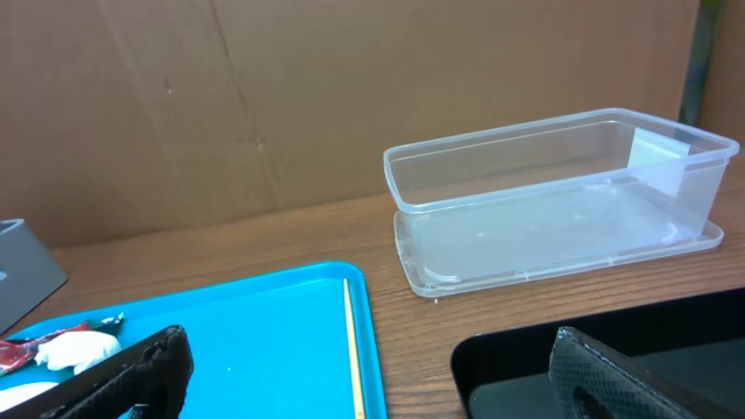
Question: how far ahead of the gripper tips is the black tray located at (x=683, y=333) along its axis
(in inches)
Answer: Roughly 5.6 in.

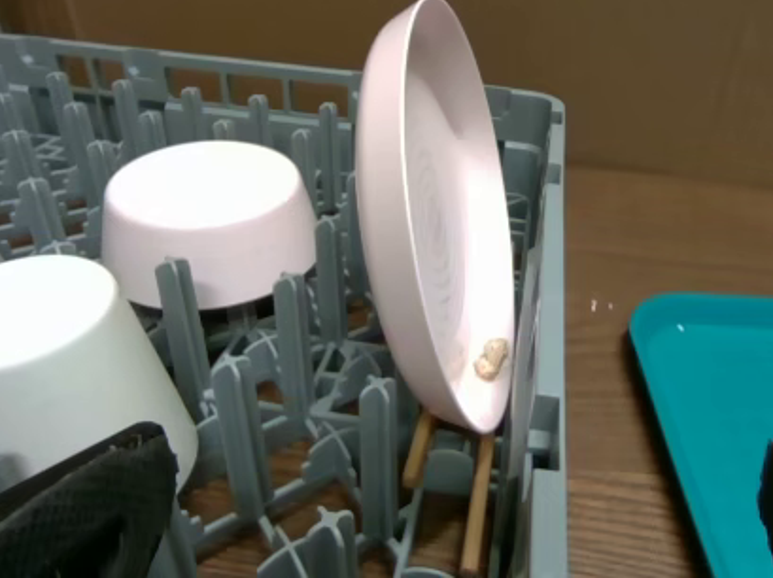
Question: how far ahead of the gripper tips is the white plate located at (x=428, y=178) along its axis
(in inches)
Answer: Roughly 8.4 in.

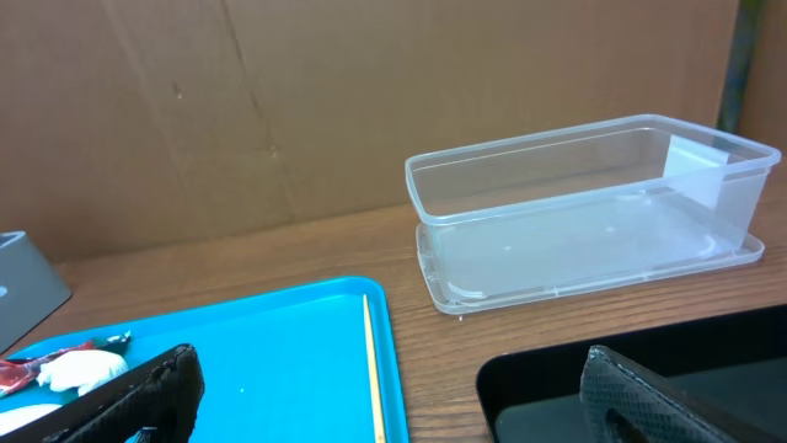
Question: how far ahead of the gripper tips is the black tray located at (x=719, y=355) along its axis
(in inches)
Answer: Roughly 5.6 in.

